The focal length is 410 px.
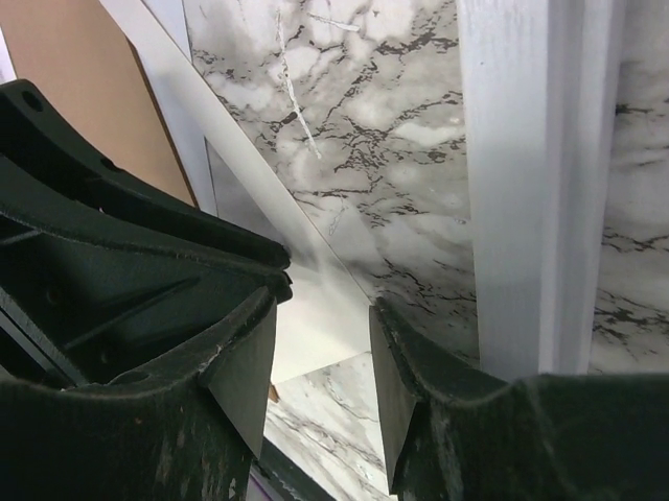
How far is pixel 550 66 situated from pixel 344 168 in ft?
0.237

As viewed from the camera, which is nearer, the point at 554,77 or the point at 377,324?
the point at 554,77

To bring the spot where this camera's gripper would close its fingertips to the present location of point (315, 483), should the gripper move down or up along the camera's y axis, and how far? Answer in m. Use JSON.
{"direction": "down", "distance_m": 0.176}

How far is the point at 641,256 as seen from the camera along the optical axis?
0.080 meters

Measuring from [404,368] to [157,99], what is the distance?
0.593 ft

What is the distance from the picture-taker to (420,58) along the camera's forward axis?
0.093 m

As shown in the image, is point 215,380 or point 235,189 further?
point 235,189

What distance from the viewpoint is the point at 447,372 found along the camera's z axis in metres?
0.080

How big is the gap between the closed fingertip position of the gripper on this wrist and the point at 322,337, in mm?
52

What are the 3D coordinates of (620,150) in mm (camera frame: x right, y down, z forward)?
(52, -19, 74)

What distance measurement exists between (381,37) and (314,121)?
37 millimetres

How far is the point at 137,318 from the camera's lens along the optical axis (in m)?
0.153

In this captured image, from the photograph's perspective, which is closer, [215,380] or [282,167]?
[215,380]

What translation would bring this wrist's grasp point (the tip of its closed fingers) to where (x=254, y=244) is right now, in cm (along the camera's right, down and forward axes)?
(-2.9, -2.3, 2.3)

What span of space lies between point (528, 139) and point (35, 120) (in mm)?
157

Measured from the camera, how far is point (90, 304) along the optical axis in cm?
14.6

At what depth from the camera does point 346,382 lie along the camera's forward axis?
0.665ft

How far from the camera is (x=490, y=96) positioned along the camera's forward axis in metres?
0.071

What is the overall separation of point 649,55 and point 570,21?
0.047 ft

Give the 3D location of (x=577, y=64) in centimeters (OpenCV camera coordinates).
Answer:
(4.1, -3.2, 6.9)

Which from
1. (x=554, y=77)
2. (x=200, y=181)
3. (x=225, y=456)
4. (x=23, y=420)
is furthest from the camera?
(x=200, y=181)

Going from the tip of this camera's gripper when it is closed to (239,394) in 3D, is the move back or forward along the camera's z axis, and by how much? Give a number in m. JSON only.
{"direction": "back", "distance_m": 0.044}

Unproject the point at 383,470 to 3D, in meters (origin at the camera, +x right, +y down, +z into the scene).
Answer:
(0.025, 0.121, 0.226)

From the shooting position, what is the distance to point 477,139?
0.251ft

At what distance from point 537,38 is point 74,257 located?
0.144 metres

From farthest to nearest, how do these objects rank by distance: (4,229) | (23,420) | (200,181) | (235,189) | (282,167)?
(200,181) > (235,189) > (282,167) > (4,229) > (23,420)

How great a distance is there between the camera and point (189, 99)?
6.90 inches
